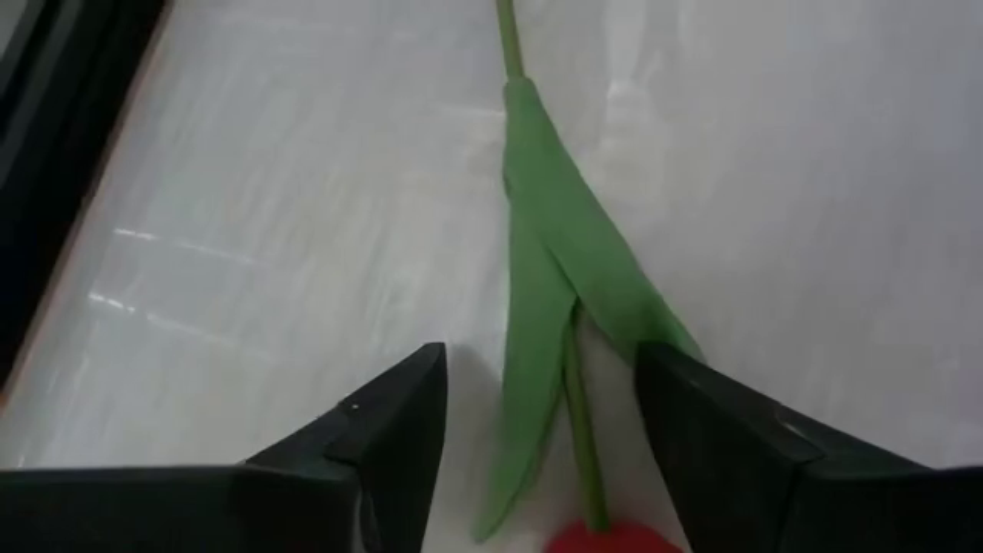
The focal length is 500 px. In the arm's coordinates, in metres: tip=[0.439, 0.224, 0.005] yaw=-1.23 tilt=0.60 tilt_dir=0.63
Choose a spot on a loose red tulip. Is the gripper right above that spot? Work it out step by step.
Loose red tulip: pixel (581, 390)
Where the gripper would land: (542, 368)
Offset right in the picture ≈ 0.009 m
Offset up in the picture ≈ -0.005 m
Picture right, in the arm's axes = (cos(yaw), sin(yaw)) = (cos(-1.23), sin(-1.23)) = (0.334, -0.942)
Picture up, in the arm's axes = (-sin(yaw), cos(yaw)) = (0.942, 0.334)
Move = offset right * picture right + offset up * picture up = 0.009 * (0.334, -0.942) + (-0.005) * (0.942, 0.334) = (-0.002, -0.010) m
Target = tip + move = (0.439, 0.224) + (-0.002, -0.010) = (0.437, 0.214) m
Length of the move = sqrt((-0.002)^2 + (-0.010)^2) = 0.010 m
Lined up (within 0.02 m)? 0.010 < 0.02, so yes
